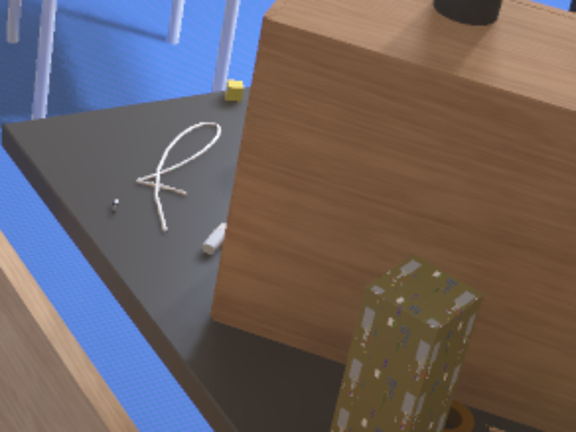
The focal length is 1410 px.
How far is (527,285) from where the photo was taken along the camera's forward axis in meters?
1.22

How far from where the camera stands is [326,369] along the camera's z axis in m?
1.32

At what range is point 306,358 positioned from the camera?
4.348ft

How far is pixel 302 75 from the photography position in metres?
1.19

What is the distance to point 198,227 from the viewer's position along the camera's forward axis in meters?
1.47

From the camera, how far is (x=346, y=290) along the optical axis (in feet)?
4.21
